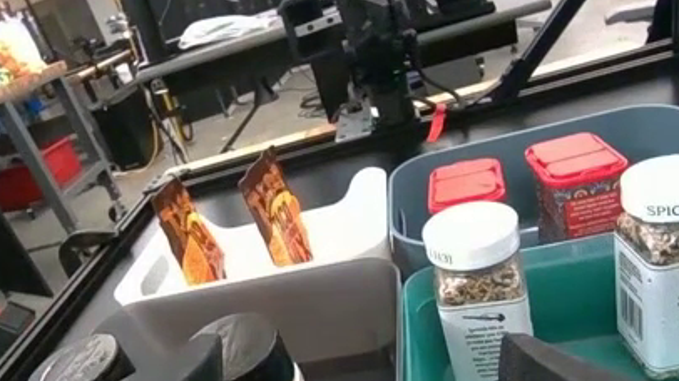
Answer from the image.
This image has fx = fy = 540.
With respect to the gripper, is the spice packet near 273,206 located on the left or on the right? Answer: left
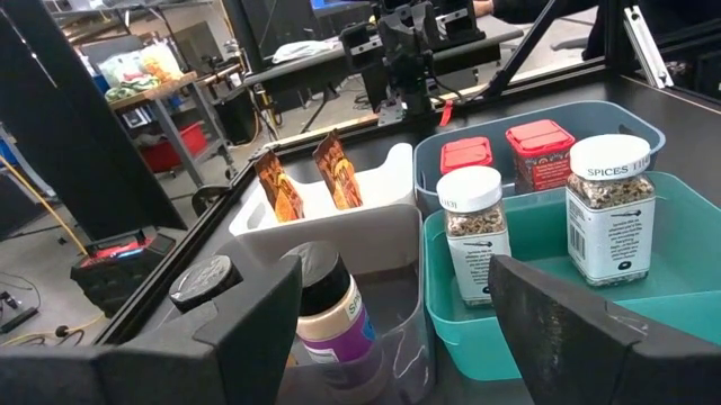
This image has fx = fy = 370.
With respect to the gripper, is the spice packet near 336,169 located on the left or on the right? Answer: left
